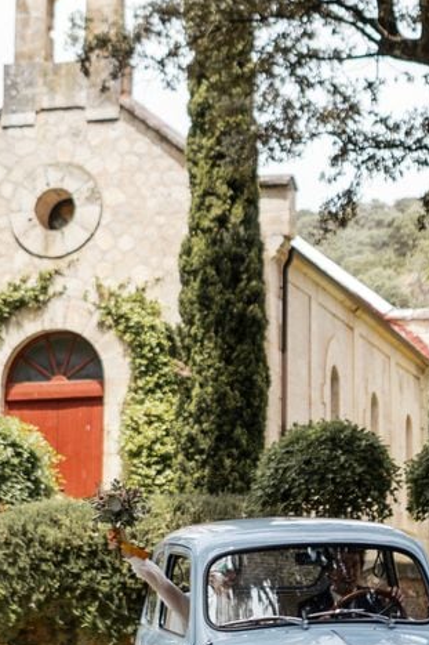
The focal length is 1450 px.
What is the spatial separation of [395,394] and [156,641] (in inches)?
1209

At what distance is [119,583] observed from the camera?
17967 millimetres

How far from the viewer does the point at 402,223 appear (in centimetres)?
7408

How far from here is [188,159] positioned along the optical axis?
24179 millimetres

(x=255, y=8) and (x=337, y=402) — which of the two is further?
(x=337, y=402)

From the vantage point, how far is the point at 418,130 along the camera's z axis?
55.3 ft

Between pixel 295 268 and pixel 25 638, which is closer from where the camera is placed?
pixel 25 638

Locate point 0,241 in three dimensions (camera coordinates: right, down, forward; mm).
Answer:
(-3881, -1485, 26648)

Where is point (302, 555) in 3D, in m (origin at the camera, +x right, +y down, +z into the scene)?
(0.48, 1.26, 7.83)

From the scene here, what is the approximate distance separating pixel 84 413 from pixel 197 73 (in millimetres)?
9011

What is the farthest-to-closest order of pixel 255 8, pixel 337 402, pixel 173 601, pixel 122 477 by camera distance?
pixel 337 402
pixel 122 477
pixel 255 8
pixel 173 601

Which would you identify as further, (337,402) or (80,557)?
(337,402)

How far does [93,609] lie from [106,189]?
396 inches

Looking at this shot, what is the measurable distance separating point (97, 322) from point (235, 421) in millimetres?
3776

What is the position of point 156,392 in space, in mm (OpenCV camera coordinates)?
(-985, 1201, 24906)

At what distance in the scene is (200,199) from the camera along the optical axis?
941 inches

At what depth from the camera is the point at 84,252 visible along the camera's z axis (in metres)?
26.0

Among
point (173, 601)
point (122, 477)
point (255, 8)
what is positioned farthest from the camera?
point (122, 477)

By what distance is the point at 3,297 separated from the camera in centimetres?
2616

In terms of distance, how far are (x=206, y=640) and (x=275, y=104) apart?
11.0 meters

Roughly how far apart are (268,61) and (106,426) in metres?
9.70

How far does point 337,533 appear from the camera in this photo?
7939 millimetres

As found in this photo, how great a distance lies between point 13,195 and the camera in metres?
26.8
